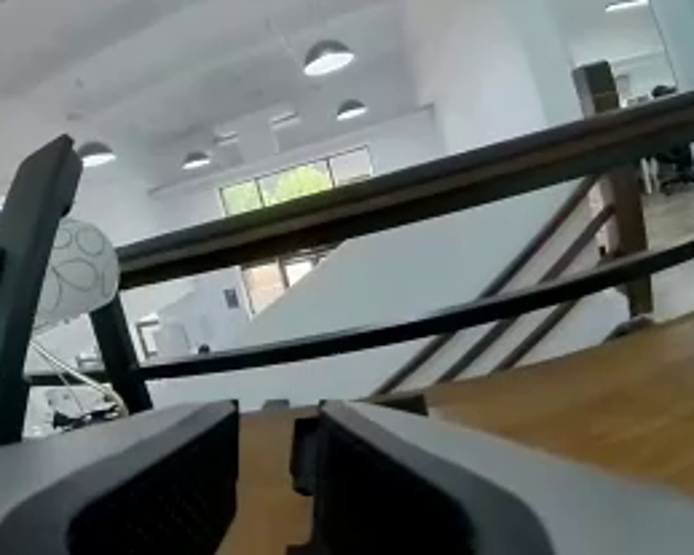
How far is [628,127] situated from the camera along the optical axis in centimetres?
53.4

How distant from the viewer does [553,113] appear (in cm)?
282.1

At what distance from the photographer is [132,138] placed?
6.265 m

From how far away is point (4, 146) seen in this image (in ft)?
15.247

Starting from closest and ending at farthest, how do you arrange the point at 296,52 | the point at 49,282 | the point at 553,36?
the point at 49,282 → the point at 553,36 → the point at 296,52

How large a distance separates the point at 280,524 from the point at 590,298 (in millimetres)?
2162

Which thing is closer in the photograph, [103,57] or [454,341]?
[454,341]

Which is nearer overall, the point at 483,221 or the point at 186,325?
the point at 483,221

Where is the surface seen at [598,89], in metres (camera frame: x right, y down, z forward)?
(1.285, -0.873, 1.773)

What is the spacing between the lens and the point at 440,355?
2.145m

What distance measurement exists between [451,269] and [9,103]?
20.213 ft

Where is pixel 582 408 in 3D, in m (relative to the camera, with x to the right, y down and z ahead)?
(0.267, 0.152, 0.441)

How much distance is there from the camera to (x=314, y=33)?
17.357 feet

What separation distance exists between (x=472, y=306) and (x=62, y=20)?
519.3cm

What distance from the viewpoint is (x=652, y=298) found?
1.944 metres

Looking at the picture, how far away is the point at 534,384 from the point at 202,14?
5352 millimetres

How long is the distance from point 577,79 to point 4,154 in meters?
7.174

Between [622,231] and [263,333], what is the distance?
1.972 meters

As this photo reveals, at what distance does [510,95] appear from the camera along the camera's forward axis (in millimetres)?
3346

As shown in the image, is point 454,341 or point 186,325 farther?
point 186,325

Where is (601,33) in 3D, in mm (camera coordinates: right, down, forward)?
(2358, -2044, 3011)

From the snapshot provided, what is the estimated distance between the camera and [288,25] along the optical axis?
4.910 metres

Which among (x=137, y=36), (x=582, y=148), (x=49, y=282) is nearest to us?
(x=49, y=282)
